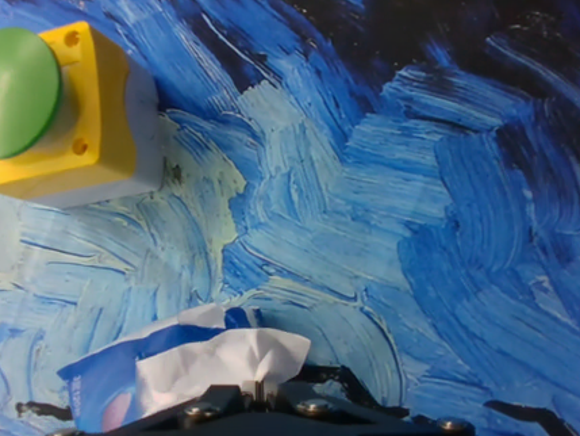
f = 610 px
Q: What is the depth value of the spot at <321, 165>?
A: 307 millimeters
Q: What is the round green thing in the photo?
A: It is a large push button.
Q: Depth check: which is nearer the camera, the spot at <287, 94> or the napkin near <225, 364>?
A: the napkin near <225, 364>
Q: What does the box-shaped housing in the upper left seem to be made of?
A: Plastic
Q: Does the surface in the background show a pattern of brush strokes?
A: Yes, it does
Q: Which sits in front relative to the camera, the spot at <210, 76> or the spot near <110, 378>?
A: the spot near <110, 378>
